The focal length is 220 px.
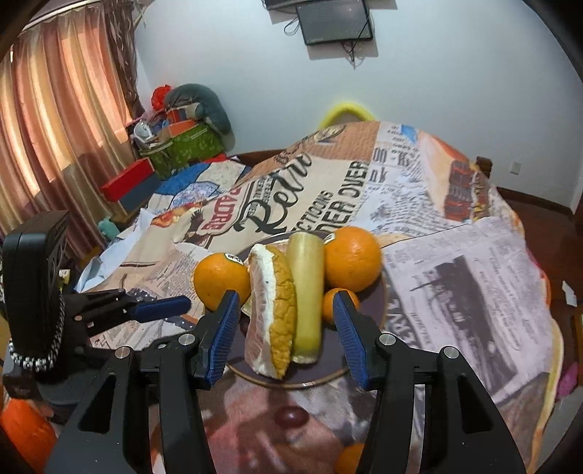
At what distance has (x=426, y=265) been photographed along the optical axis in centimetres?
22.4

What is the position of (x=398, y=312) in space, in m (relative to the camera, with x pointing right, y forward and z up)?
(0.113, 0.197, -0.070)

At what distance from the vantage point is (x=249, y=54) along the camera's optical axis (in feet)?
3.61

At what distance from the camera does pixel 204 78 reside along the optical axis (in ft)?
4.29

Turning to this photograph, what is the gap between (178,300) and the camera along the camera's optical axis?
0.591 ft

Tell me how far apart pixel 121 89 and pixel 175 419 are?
2280 mm

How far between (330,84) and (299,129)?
393 mm

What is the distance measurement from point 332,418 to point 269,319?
0.10 meters

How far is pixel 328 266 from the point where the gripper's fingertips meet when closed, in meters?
0.09

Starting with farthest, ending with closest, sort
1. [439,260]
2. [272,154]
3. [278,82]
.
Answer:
1. [278,82]
2. [272,154]
3. [439,260]

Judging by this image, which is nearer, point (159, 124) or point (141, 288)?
point (141, 288)

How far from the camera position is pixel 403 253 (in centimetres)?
24.5

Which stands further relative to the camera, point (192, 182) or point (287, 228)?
point (192, 182)

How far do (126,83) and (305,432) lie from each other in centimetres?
235.3

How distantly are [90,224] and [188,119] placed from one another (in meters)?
1.12

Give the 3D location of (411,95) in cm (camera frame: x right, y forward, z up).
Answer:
(74.2, 95.8, 85.7)

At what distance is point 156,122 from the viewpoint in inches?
55.81

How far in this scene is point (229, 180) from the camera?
94.3 centimetres

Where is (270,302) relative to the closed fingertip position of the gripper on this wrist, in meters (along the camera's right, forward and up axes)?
(-0.012, 0.035, -0.009)

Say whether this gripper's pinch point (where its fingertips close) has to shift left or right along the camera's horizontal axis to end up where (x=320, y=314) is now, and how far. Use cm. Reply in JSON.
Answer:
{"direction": "right", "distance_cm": 2.9}

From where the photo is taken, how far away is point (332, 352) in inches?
7.07

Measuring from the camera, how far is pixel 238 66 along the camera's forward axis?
1.18m

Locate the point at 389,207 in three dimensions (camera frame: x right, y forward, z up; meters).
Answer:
(0.172, 0.341, 0.056)

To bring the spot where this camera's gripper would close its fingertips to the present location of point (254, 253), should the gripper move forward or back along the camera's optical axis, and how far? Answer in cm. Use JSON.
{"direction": "forward", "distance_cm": 7.9}

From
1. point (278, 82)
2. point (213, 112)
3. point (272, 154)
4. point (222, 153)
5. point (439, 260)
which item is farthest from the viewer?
point (222, 153)

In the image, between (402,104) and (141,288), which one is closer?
(141,288)

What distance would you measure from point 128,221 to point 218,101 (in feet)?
3.55
